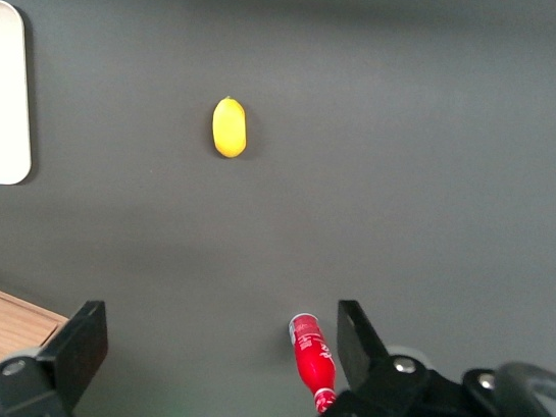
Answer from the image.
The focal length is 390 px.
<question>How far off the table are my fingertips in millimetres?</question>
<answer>457 mm</answer>
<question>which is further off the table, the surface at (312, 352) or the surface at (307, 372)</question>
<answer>the surface at (307, 372)</answer>
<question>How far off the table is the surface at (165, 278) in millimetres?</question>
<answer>0 mm</answer>
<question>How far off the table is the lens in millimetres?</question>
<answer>602 mm</answer>
